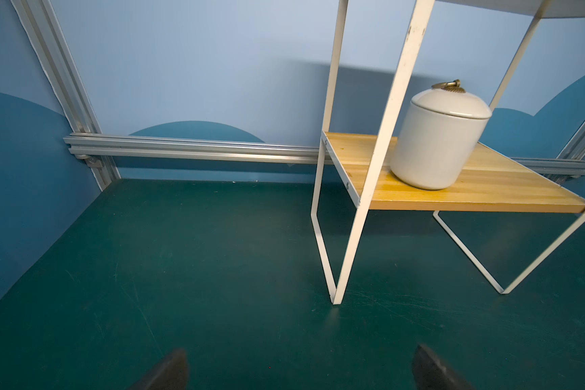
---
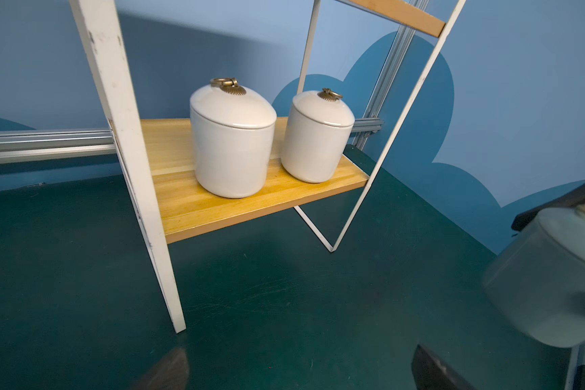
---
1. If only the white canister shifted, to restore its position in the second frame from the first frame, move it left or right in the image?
Left
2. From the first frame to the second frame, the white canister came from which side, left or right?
Right
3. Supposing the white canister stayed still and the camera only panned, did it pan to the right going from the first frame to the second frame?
Yes
